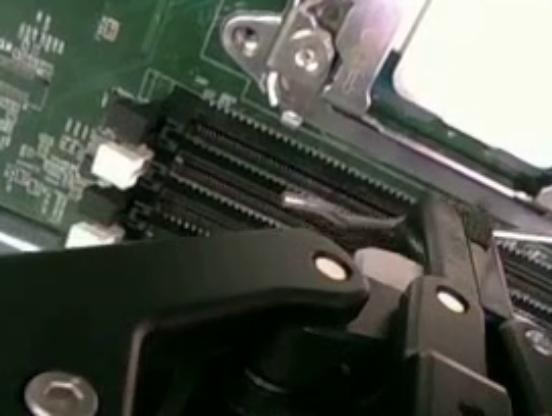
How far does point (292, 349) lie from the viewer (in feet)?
0.349

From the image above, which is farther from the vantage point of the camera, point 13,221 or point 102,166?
point 13,221

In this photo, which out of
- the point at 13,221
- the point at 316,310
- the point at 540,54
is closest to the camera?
the point at 316,310

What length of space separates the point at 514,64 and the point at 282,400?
81mm

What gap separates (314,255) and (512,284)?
83 mm

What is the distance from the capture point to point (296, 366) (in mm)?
107

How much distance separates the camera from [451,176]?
170mm

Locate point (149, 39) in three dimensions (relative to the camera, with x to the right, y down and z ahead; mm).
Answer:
(-25, -33, 171)

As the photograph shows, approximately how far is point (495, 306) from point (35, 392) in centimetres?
7.5

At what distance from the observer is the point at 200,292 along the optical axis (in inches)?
3.78

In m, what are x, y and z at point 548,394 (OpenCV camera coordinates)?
(0.037, 0.025, 0.105)

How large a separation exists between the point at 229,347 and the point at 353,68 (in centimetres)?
7.3

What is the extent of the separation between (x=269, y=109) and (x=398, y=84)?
30 millimetres

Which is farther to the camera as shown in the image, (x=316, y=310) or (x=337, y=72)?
(x=337, y=72)

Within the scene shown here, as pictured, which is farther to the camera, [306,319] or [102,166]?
[102,166]

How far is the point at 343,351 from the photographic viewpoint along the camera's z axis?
0.355ft

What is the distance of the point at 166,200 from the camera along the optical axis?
0.180 meters

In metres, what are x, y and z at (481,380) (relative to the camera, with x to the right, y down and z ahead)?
(0.026, 0.021, 0.097)

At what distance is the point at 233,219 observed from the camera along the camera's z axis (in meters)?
0.183

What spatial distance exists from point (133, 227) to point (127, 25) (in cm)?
4.2

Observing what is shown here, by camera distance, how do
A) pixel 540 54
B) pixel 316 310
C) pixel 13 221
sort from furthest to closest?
pixel 13 221 → pixel 540 54 → pixel 316 310

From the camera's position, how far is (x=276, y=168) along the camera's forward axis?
17.6cm

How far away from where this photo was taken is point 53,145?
0.186m
